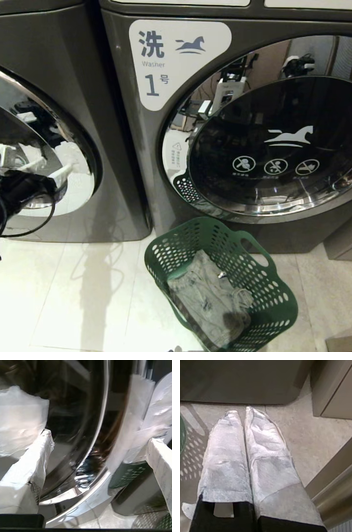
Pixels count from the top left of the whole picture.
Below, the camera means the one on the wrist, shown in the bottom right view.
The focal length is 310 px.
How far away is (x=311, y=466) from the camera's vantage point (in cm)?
86.3

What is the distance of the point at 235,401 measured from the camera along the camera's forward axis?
2.798 ft

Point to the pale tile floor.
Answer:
(292, 435)

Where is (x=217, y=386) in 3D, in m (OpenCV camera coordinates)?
(-0.123, -0.151, 0.779)

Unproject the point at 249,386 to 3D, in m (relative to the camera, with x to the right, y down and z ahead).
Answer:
(-0.043, -0.151, 0.787)

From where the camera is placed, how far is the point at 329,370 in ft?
2.497

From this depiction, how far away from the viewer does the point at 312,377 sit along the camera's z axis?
88.1 centimetres

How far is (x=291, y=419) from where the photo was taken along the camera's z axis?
901 millimetres

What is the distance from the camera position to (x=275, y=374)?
2.439 ft

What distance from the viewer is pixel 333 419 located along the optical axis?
917mm

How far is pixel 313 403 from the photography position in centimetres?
88.7
